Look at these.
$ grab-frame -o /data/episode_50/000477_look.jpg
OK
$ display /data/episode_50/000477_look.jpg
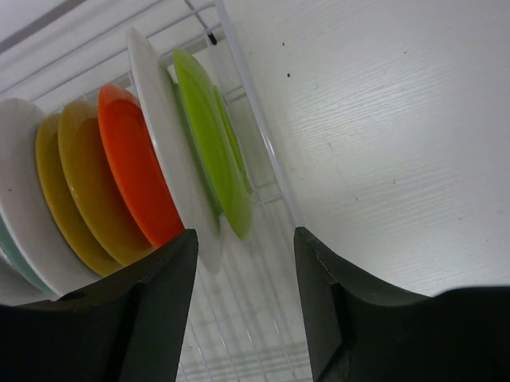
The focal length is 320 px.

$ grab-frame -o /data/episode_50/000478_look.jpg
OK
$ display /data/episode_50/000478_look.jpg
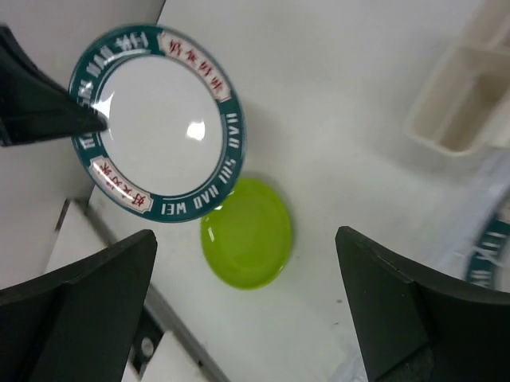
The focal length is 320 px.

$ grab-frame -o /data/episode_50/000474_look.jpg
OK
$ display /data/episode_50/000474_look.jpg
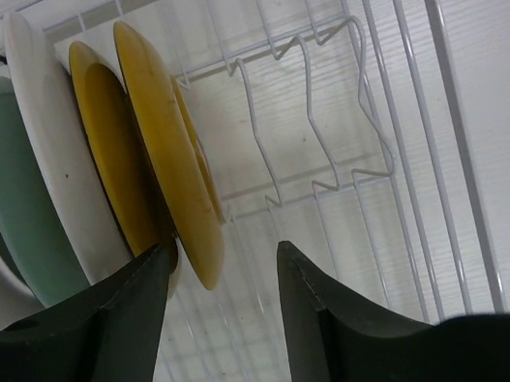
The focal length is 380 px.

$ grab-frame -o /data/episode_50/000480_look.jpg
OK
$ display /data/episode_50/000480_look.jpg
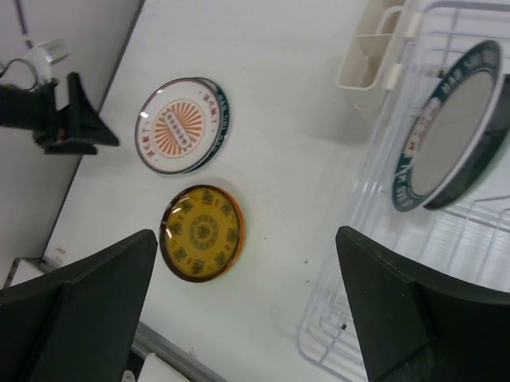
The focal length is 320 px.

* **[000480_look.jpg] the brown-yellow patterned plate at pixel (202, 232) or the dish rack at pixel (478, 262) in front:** The dish rack
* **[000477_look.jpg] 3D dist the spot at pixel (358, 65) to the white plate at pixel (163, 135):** 21.0 cm
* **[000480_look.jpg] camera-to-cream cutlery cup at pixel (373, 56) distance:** 34.6 cm
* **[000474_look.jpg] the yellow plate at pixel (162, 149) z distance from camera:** 15.1 cm
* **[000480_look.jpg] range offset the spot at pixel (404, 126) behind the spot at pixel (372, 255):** 32.5 cm
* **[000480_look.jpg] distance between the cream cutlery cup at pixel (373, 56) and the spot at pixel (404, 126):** 12.5 cm
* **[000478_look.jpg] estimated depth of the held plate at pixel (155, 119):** 30.5 cm
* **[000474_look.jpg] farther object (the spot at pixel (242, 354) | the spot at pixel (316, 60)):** The spot at pixel (242, 354)
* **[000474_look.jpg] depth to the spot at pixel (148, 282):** 11.2 cm
